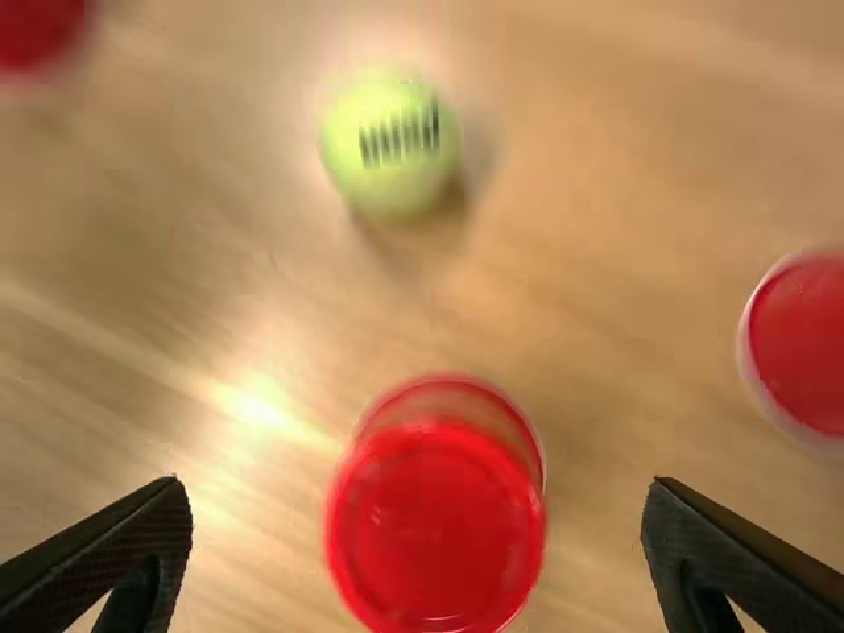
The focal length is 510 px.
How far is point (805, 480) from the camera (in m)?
0.233
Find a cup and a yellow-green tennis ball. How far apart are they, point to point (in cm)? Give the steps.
Cup: pixel (435, 534), depth ≈ 13.4 cm
Yellow-green tennis ball: pixel (391, 135), depth ≈ 21.0 cm
Difference in the image plane ≈ 13.3 cm
Depth difference = 21.0 - 13.4 = 7.6 cm
Total distance = sqrt(difference in the image plane^2 + depth difference^2) = sqrt(13.3^2 + 7.6^2) = 15.3 cm
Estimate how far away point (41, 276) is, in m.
0.281
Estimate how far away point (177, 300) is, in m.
0.272
